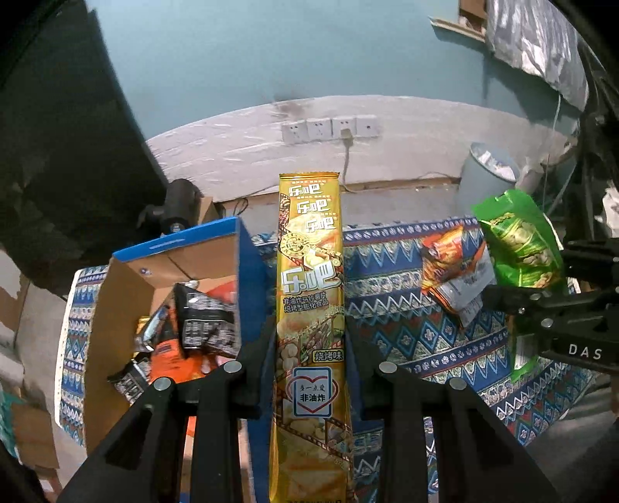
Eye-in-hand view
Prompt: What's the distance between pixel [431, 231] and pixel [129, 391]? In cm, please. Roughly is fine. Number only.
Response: 48

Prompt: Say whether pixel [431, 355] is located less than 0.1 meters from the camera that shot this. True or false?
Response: False.

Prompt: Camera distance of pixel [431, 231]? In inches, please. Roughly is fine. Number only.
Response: 13

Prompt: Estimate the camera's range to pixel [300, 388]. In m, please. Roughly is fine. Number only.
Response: 0.10

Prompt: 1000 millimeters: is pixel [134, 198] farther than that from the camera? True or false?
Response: False.

